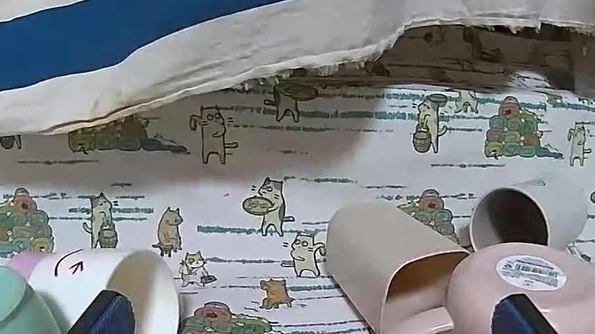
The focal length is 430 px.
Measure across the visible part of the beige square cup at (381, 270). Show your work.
Actual size ≈ 7.3 cm
Opposite edges: (357, 310), (413, 219)
Apparent size = √((413 − 357)² + (310 − 219)²) = 107 px
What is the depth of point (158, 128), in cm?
35.0
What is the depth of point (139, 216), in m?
0.357
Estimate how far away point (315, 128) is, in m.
0.368
